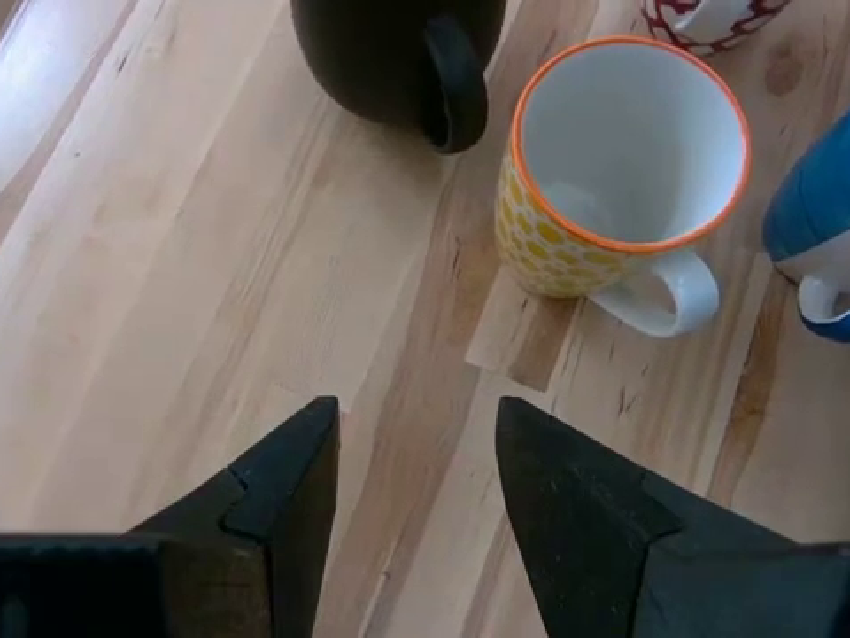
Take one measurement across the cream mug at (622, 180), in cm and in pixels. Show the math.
Physical span ≈ 8.2 cm
Endpoints: (505, 153), (734, 207)
Span in the image = √((734 - 505)² + (207 - 153)²) = 235 px
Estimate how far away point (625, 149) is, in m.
0.259
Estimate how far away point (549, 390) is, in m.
0.291
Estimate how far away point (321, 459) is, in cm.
8.1
